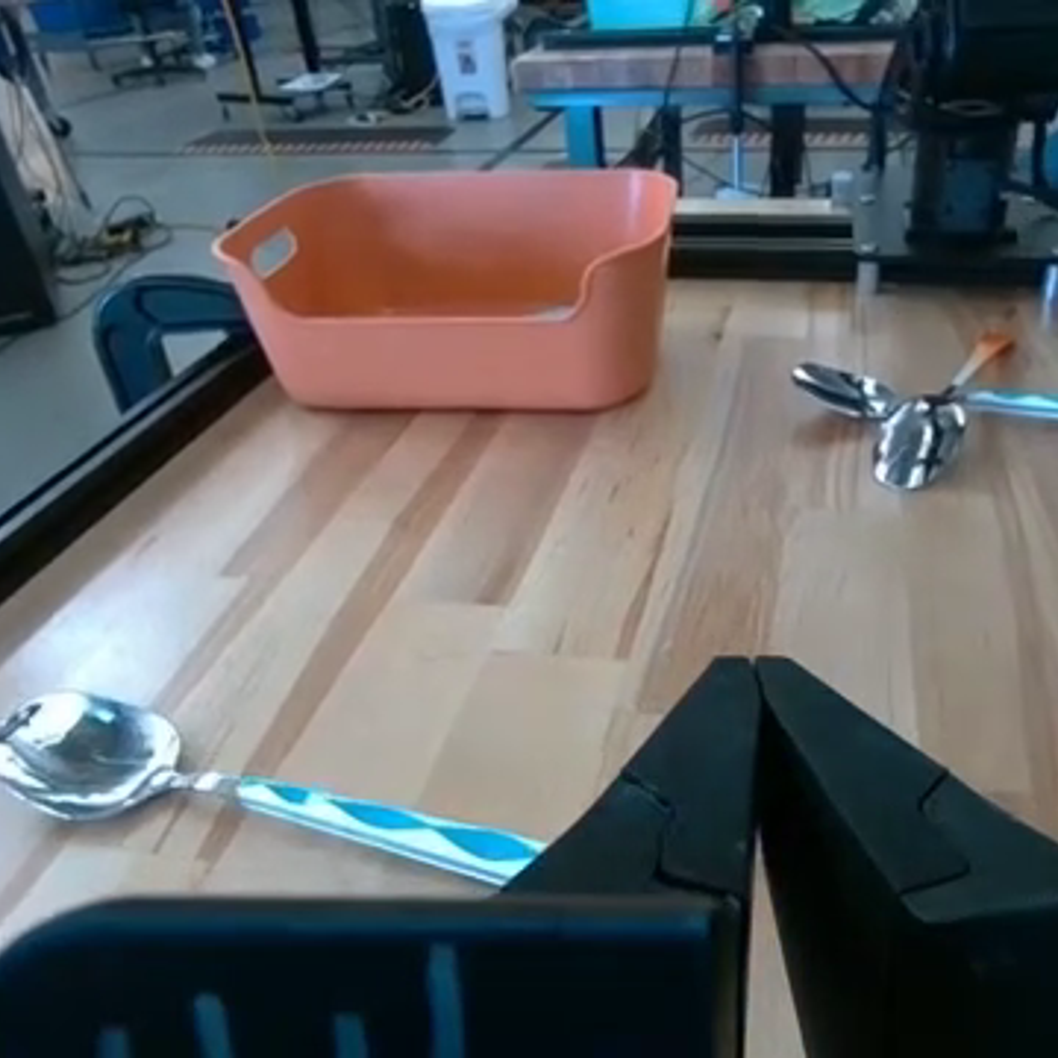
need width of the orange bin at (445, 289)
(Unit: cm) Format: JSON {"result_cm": 19}
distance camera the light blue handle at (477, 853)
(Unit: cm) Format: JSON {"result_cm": 23}
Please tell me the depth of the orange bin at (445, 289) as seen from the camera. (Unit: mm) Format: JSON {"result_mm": 537}
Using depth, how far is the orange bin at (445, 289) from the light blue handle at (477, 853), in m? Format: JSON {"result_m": 0.38}
